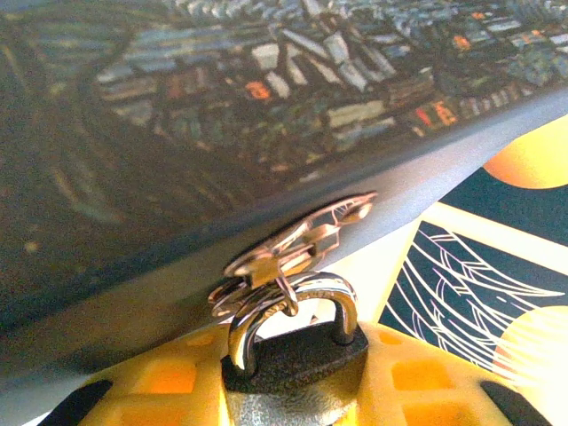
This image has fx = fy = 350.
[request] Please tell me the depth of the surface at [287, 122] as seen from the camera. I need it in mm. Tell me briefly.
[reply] The camera is separated from the surface at [287, 122] by 57 mm.
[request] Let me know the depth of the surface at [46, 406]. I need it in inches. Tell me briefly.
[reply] The distance between the lens and the surface at [46, 406] is 3.1 in.
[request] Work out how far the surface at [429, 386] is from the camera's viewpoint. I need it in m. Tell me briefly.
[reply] Along the camera's viewing axis, the surface at [429, 386] is 0.069 m out.
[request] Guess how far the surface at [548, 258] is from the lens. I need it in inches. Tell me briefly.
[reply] The surface at [548, 258] is at a depth of 22.6 in.
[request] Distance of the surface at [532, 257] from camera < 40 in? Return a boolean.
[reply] True
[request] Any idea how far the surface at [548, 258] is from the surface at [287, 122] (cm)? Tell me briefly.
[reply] The 3D distance between the surface at [548, 258] and the surface at [287, 122] comes to 68.5 cm.
